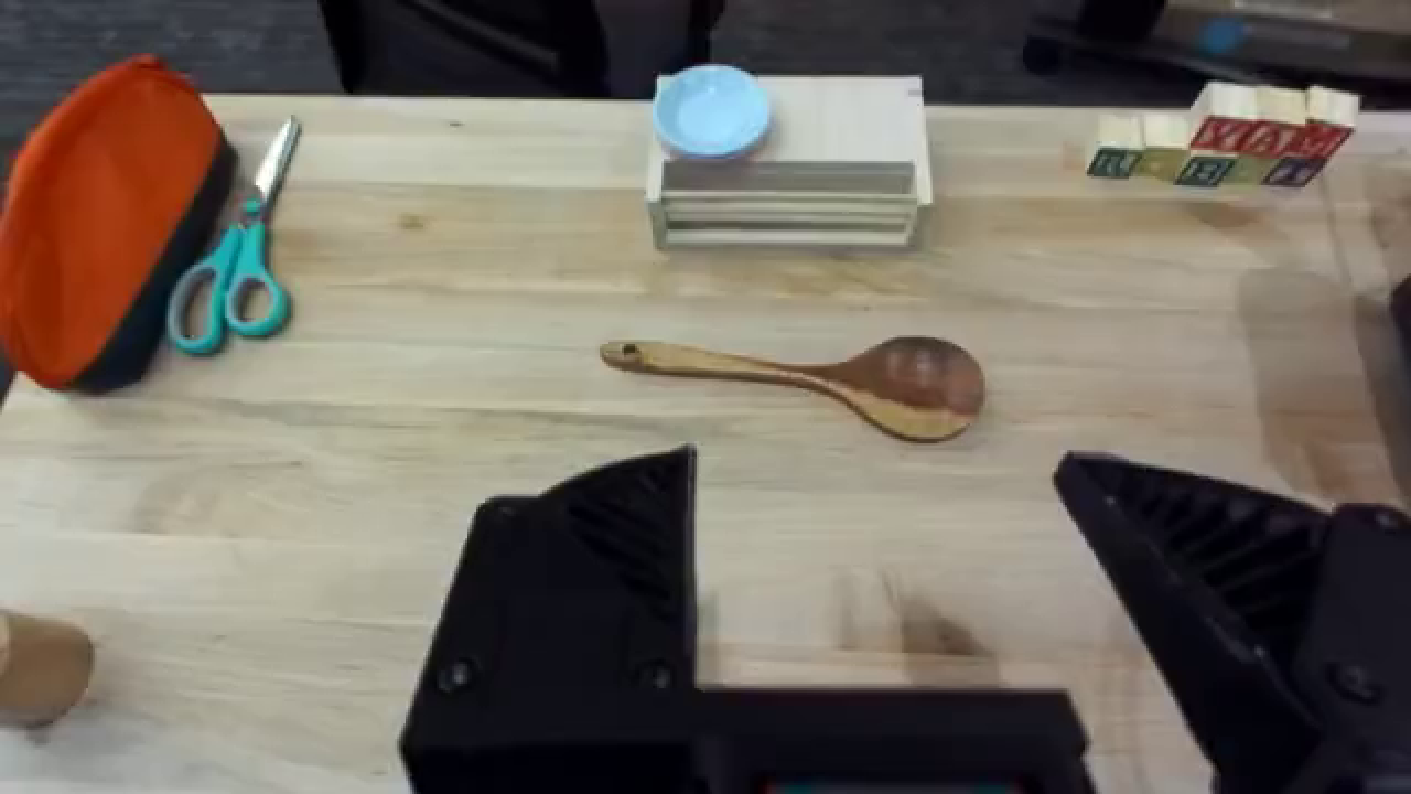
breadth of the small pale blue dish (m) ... 0.076
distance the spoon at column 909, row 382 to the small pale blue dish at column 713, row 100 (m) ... 0.229
